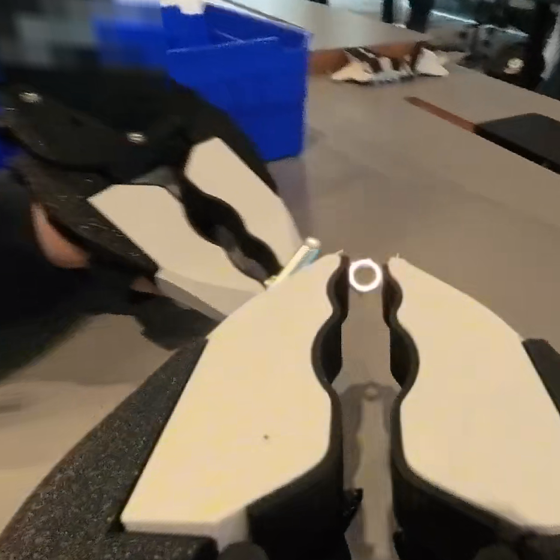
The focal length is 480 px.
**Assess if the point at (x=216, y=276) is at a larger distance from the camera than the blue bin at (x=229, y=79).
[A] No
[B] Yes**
A

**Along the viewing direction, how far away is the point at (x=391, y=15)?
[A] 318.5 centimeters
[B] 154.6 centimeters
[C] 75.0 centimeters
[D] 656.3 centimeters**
A

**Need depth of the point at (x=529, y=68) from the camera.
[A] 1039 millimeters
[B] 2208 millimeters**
B

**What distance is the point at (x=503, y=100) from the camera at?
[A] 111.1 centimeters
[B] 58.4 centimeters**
B

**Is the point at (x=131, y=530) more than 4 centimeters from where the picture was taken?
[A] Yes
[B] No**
A

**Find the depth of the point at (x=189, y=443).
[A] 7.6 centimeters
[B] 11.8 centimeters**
A

